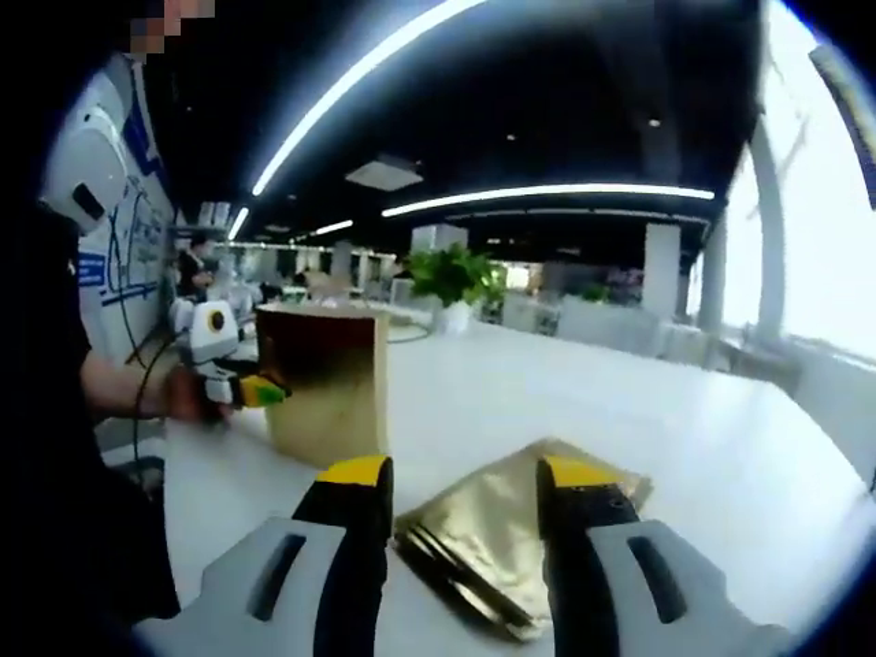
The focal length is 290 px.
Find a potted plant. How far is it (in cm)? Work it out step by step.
Location: (452, 274)
Edges: (420, 296), (496, 280)
Apparent span = sqrt((496 - 420)^2 + (296 - 280)^2) = 78 px
Physical span ≈ 27.3 cm
Distance from the camera = focal length * physical span / apparent span = 290 * 27.3 / 78 = 101.5 cm
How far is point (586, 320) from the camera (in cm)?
115.7
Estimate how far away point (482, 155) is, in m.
3.416
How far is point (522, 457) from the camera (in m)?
0.224
